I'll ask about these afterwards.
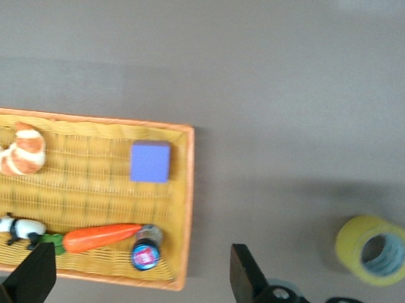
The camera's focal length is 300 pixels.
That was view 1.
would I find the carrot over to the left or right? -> left
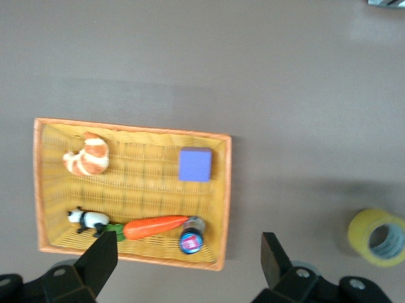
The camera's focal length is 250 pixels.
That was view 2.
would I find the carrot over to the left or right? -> left
